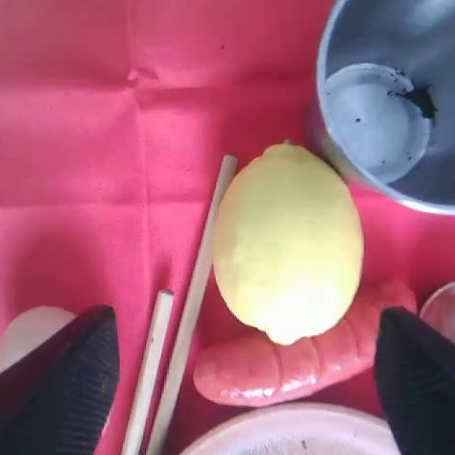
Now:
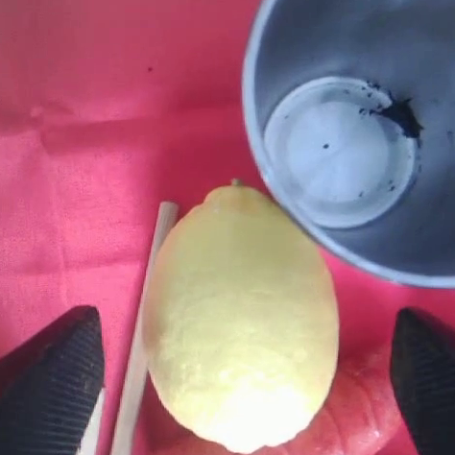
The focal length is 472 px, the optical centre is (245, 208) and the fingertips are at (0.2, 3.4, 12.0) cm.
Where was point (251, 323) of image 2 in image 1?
[300, 241]
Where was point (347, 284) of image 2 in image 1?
[370, 226]
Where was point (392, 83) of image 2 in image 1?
[415, 71]
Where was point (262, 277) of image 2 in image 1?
[309, 209]
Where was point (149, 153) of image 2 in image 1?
[218, 115]
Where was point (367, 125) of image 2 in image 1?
[392, 105]
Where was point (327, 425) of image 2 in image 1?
[347, 332]
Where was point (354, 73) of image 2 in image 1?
[385, 62]
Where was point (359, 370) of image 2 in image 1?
[374, 295]
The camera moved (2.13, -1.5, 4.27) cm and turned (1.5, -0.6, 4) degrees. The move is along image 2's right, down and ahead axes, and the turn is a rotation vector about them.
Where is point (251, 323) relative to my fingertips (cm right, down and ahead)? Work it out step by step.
Same point in image 1: (300, 241)
Lens distortion: small
Corrected for the turn = (300, 241) rotated by (-1.5, 0.6, -4) degrees = (308, 249)
Shift in y = 249 - 323 = -74 px
Pixels from centre = 249 - 208 = 41 px
Depth = (focal length * move down - pixels from centre * move ahead) / shift = (472 * (-1.5) - 41 * 4.27) / (-74) = (-708 - 175.07) / (-74) = -883.07 / (-74) = 11.9 cm
Right of the camera = (x - centre x) * depth / focal length = (251 - 245) * 11.9 / 472 = 0.2 cm
Down from the camera = (y - centre y) * depth / focal length = (323 - 208) * 11.9 / 472 = 2.9 cm
From the fingertips = (right, down, depth) - fingertips = (0.2, 2.9, 11.9) - (0.2, 3.4, 12.0) = (0.0, -0.5, -0.1) cm
If I closed now, would that point be between the fingertips? yes
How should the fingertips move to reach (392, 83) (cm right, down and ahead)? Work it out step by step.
Same point in image 1: (415, 71)
Lens distortion: small
Corrected for the turn = (415, 71) rotated by (-1.5, 0.6, -4) degrees = (410, 72)
Shift in x = 410 - 392 = 18 px
Pixels from centre = 410 - 245 = 165 px
Depth = (focal length * move right - pixels from centre * move ahead) / shift = (472 * 2.13 - 165 * 4.27) / 18 = (1005.36 - 704.55) / 18 = 300.81 / 18 = 16.7 cm
Right of the camera = (x - centre x) * depth / focal length = (392 - 245) * 16.7 / 472 = 5.2 cm
Down from the camera = (y - centre y) * depth / focal length = (83 - 208) * 16.7 / 472 = -4.4 cm
From the fingertips = (right, down, depth) - fingertips = (5.2, -4.4, 16.7) - (0.2, 3.4, 12.0) = (5.0, -7.8, 4.7) cm
If I closed now, would that point be between the fingertips? no
